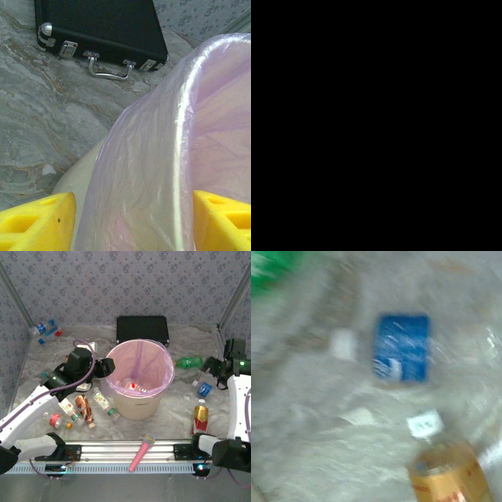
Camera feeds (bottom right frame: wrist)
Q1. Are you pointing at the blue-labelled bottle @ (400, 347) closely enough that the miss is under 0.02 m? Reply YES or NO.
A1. NO

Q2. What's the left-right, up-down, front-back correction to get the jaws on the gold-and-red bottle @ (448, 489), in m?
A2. Relative to the gripper's fingertips, the gold-and-red bottle @ (448, 489) is positioned 0.054 m right, 0.135 m down and 0.096 m forward.

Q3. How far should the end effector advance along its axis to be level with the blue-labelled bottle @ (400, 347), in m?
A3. The approach-axis offset between the TCP and the blue-labelled bottle @ (400, 347) is 0.153 m.

